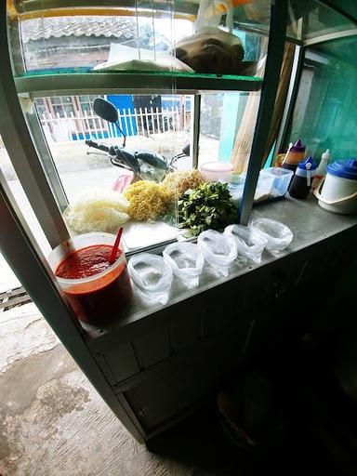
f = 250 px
The span of the green leafy vegetable near x=206, y=207 from edge to edge is 18.2 cm.
The estimated width of the condiment bottle near x=302, y=178 is 7.7 cm.
The clear plastic container near x=94, y=287 is roughly 15.6 cm across.
Side to side, the width of the clear plastic bag near x=151, y=276 is about 11.4 cm.
The 3D distance between the green leafy vegetable near x=206, y=207 and the condiment bottle near x=302, y=178 comes to 46.8 cm.
The longest side of the condiment bottle near x=302, y=178 is approximately 17.9 cm.
